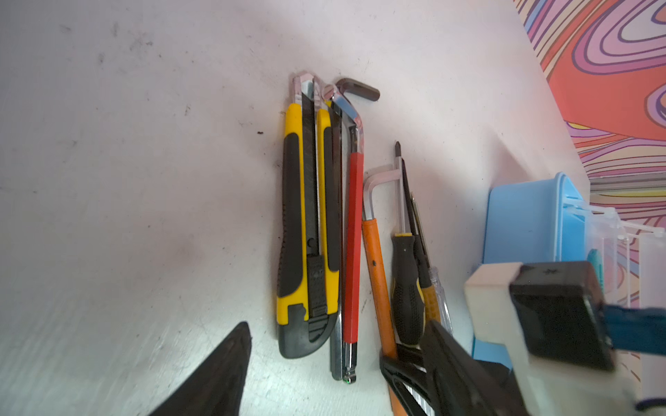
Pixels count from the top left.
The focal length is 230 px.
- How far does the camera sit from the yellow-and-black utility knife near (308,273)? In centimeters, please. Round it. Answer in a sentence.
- Seen from the camera, the yellow-and-black utility knife near (308,273) lies at a depth of 14 cm.
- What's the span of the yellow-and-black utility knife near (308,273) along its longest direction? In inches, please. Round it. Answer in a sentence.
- In real life, the yellow-and-black utility knife near (308,273) is about 7 in long.
